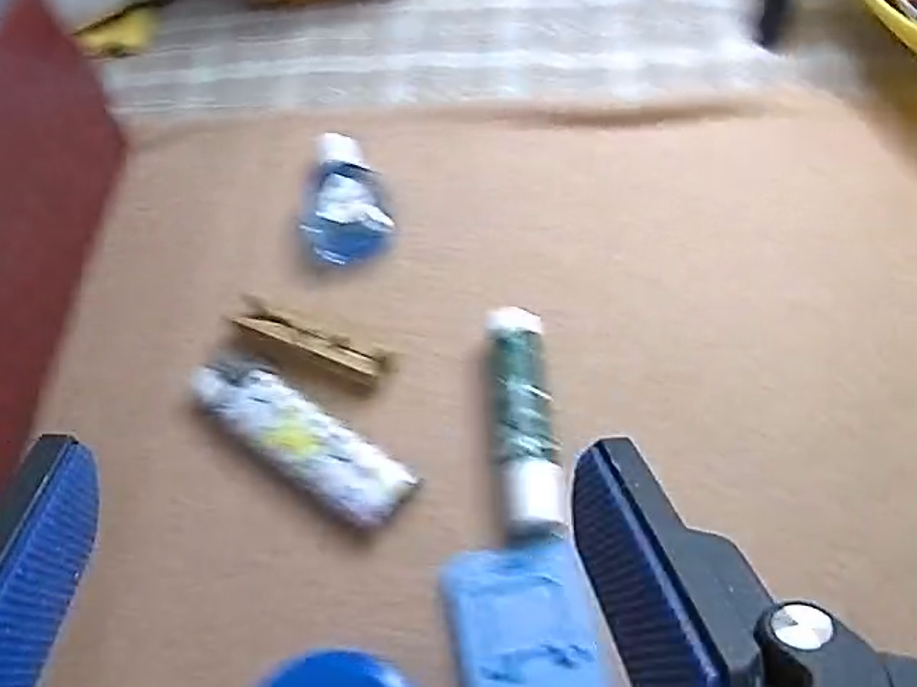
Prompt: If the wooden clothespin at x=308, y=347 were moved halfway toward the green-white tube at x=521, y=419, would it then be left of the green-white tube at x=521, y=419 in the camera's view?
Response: yes

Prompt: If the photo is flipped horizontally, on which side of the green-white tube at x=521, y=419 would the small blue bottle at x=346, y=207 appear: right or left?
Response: right

